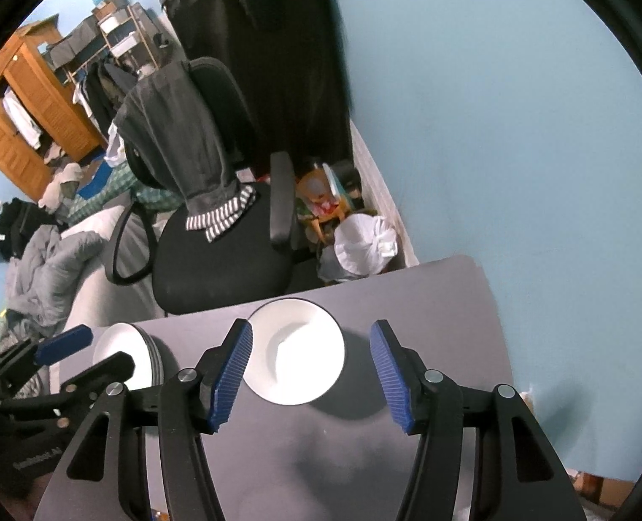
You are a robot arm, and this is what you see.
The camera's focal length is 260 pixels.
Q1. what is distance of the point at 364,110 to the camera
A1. The camera is 0.680 meters from the point at 364,110.

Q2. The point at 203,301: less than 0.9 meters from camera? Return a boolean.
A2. True

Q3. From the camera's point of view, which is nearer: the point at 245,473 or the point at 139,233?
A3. Going with the point at 245,473.

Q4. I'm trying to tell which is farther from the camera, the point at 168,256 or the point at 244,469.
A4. Farther: the point at 168,256

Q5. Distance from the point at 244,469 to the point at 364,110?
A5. Just about 0.881 meters.

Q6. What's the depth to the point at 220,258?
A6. Its depth is about 0.667 meters.

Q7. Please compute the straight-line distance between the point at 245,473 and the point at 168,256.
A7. I'd say 0.652 meters.

